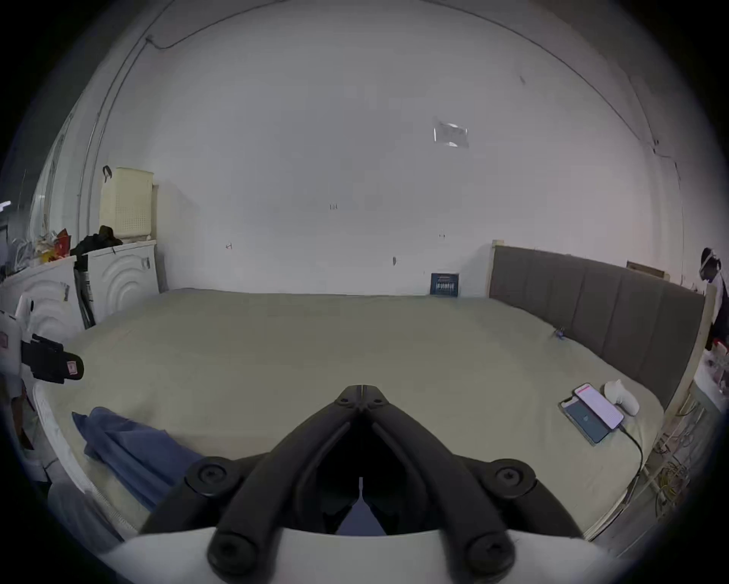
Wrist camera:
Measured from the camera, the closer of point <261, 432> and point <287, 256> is point <261, 432>.
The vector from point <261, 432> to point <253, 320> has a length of 529 millimetres.
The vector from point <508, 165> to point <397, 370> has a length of 1426 millimetres.
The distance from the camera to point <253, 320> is 728 millimetres.
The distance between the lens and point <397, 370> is 479 millimetres.
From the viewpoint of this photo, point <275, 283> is 1165 millimetres away.
